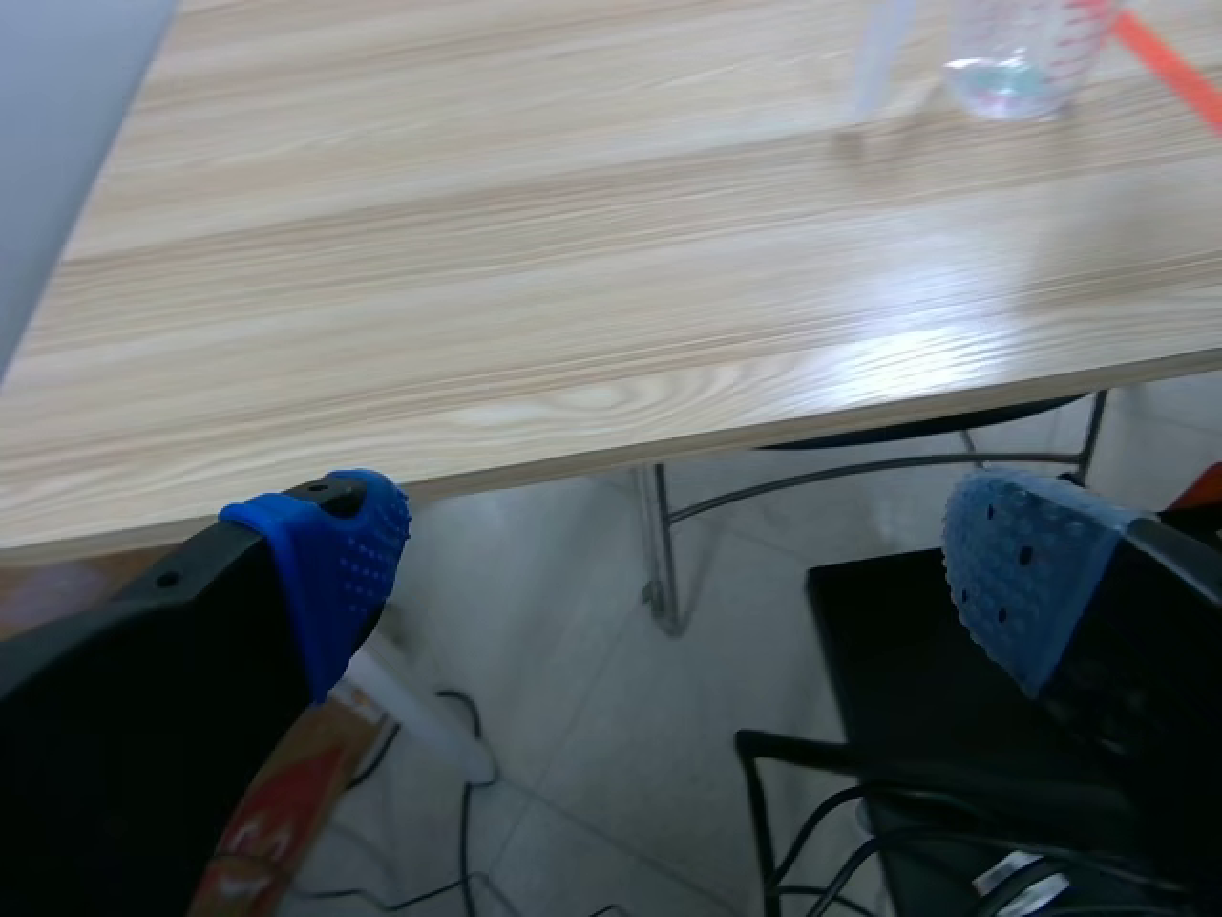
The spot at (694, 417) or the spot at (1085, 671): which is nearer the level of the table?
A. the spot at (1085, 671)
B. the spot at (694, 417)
B. the spot at (694, 417)
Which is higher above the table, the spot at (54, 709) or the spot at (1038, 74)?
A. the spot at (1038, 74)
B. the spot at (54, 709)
B. the spot at (54, 709)
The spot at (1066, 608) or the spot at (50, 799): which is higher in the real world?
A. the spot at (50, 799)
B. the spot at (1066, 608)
A. the spot at (50, 799)
